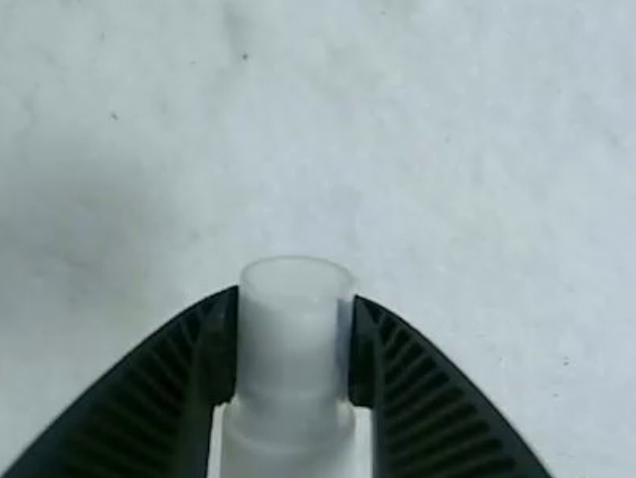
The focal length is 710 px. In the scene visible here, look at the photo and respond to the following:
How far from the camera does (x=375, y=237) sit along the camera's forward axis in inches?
7.14

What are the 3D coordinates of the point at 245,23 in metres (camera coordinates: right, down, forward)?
(-0.017, -0.051, 0.170)

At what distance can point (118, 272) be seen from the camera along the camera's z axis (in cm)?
17.1

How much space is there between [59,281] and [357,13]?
3.78 inches

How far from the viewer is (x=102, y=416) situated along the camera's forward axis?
0.330ft

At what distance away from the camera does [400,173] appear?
0.181m

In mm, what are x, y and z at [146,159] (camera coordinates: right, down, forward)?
(-40, -19, 170)

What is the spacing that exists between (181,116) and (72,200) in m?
0.032

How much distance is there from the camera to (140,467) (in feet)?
0.303

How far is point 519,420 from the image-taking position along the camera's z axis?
19.3cm

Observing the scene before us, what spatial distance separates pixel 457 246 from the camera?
186mm

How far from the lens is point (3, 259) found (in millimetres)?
166

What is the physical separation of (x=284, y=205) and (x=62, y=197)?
0.170 ft

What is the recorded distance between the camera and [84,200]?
0.168m

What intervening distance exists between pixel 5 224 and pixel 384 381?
0.101m

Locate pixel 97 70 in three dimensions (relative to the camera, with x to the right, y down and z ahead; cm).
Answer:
(-5.1, -3.9, 16.6)

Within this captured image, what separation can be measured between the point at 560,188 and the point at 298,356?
0.098 m

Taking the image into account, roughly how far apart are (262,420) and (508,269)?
0.088 meters
